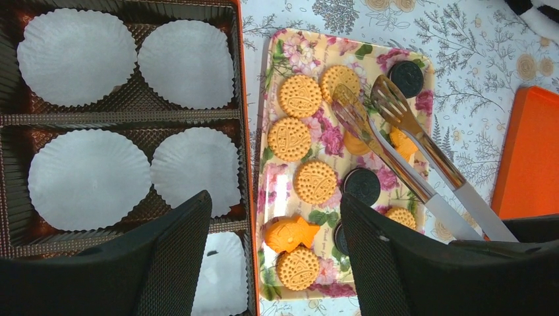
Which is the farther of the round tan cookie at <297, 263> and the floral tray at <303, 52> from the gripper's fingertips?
floral tray
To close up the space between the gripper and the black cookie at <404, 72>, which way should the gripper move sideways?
right
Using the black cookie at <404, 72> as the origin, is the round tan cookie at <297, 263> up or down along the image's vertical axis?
down
